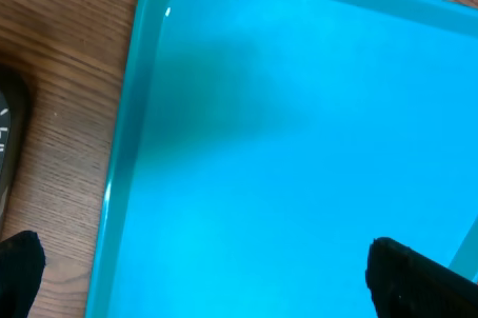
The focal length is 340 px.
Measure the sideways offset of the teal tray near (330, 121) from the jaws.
Lining my fingers up with the teal tray near (330, 121) takes a sideways move of 8.6 centimeters right.

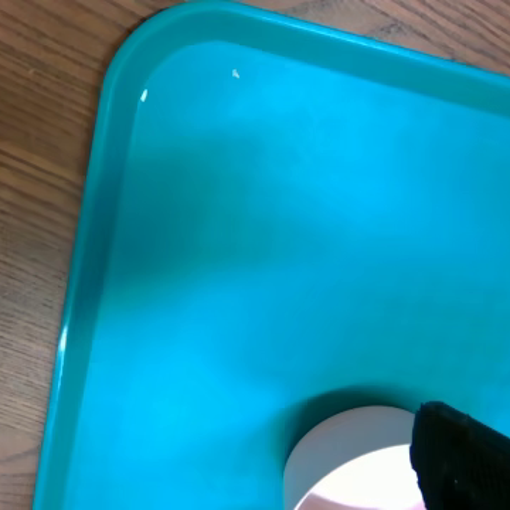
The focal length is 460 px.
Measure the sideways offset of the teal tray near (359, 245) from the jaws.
Lining my fingers up with the teal tray near (359, 245) takes a sideways move of 8.5 centimeters right.

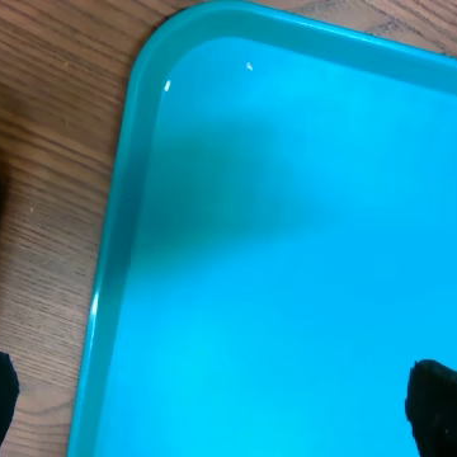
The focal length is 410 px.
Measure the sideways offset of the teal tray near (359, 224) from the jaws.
Lining my fingers up with the teal tray near (359, 224) takes a sideways move of 8.5 centimeters right.

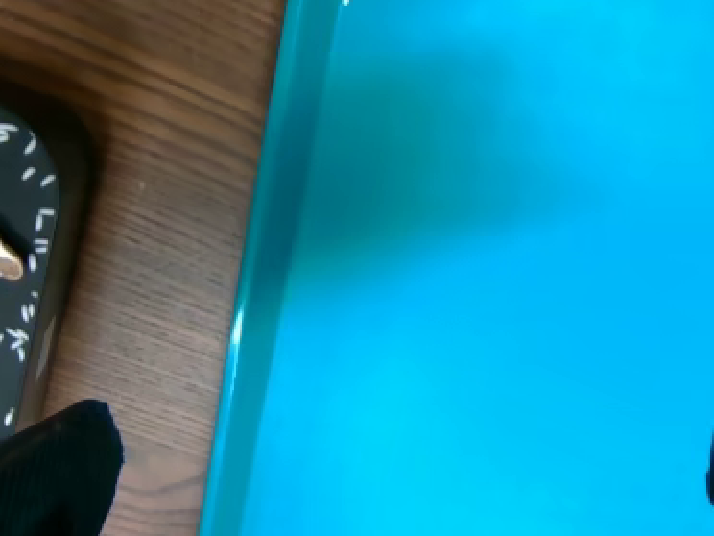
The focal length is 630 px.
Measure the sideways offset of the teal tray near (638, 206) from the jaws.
Lining my fingers up with the teal tray near (638, 206) takes a sideways move of 8.5 centimeters right.

